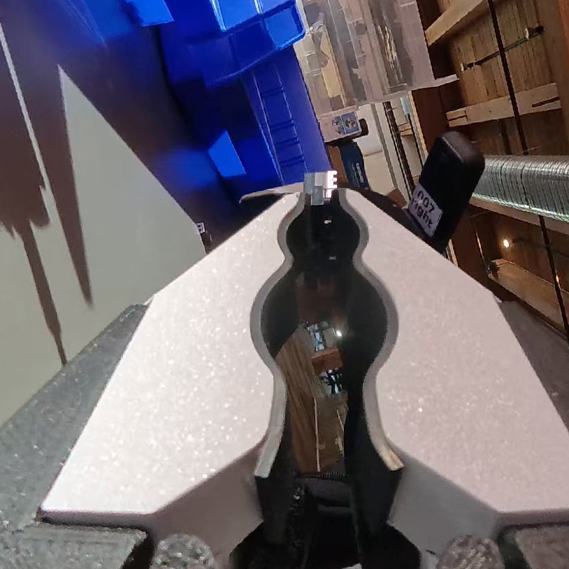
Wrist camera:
Q: Tell me which of the spot at [379, 480] and the spot at [322, 70] sits nearer to the lens.
A: spot at [379, 480]
Q: Can you measure the spot at [101, 443] to the spot at [553, 552]? Use cm.
A: 5.5
Q: depth of the spot at [440, 372]
Use cm.
A: 8.1
Q: How far from the camera would you say the spot at [101, 443] is? Use cm.
A: 7.6
Q: Distance from the spot at [176, 5] to the spot at [379, 480]? Use cm.
A: 32.8
